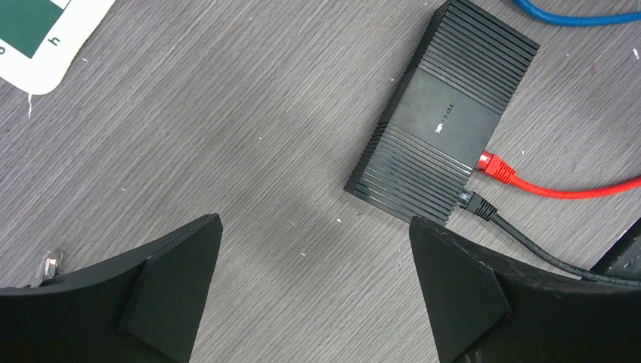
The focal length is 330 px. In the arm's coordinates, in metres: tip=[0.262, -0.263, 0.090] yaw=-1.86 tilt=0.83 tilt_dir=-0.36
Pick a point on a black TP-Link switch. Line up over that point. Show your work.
Black TP-Link switch: pixel (459, 81)
Where the gripper would land: (306, 203)
Gap right in the image ≈ 0.095 m
Gap up in the image ≈ 0.078 m
Image right, in the arm's axes = (cos(yaw), sin(yaw)) = (cos(-1.86), sin(-1.86)) = (-0.285, -0.958)
Image up, in the arm's axes = (-sin(yaw), cos(yaw)) = (0.958, -0.285)
Move = gap right × image right + gap up × image up = 0.095 × (-0.285, -0.958) + 0.078 × (0.958, -0.285) = (0.048, -0.113) m
Goal = tip + move = (0.262, -0.263) + (0.048, -0.113) = (0.310, -0.376) m
Distance to move = √(0.048² + (-0.113)²) = 0.123 m
Already lined up (within 0.02 m)? 0.123 ≥ 0.02, so no
